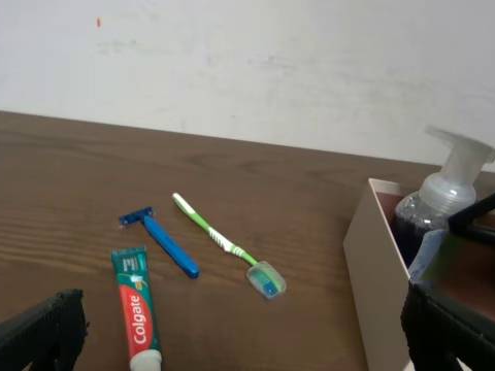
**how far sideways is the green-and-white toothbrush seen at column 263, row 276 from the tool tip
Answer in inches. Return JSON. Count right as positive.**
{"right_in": 1.0}

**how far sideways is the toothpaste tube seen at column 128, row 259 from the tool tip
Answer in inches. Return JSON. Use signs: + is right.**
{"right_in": -4.1}

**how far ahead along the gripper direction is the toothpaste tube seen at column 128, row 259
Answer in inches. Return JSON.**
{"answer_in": 7.3}

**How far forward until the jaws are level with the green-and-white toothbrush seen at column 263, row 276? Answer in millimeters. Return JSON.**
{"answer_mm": 179}

